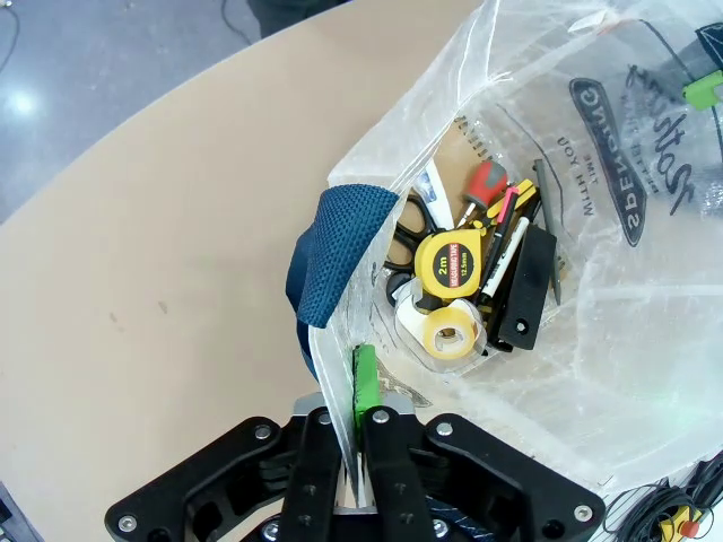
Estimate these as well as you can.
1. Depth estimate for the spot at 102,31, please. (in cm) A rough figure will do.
116
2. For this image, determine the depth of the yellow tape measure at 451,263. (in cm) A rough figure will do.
31
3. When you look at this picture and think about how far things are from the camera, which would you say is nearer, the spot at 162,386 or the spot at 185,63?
spot at 162,386
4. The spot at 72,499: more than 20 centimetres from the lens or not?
yes
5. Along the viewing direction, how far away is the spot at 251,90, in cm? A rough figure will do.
39
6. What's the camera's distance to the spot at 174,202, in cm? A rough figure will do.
38
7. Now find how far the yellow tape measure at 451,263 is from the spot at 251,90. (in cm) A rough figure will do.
27
